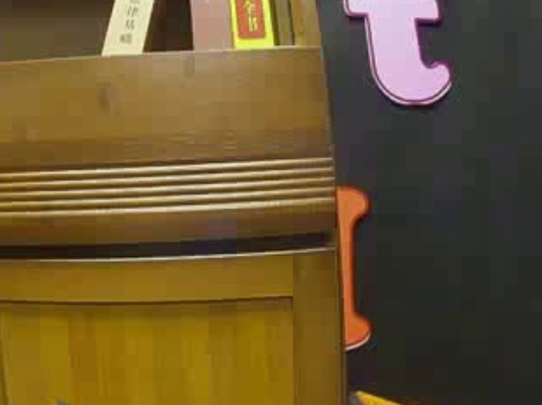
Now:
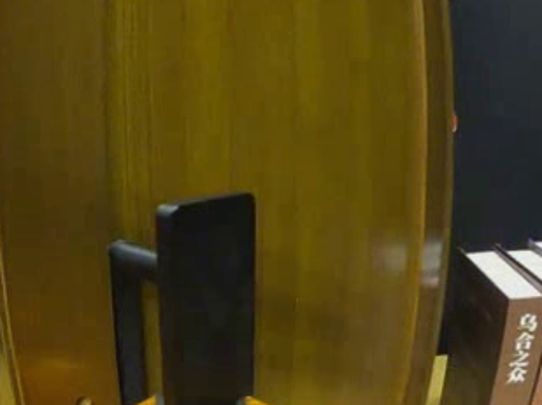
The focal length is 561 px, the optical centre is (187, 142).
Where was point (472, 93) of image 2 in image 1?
[381, 298]
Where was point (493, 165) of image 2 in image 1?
[401, 360]
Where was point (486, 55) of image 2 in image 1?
[395, 261]
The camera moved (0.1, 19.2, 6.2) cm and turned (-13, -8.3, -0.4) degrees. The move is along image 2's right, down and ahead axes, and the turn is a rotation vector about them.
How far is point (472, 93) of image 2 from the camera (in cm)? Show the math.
Match in image 1: (381, 298)
Lens distortion: too large to triangulate
Depth by eye ≈ 81.3 cm
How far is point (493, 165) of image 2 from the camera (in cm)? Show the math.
Match in image 1: (401, 360)
Lens distortion: too large to triangulate
Depth by eye ≈ 81.0 cm
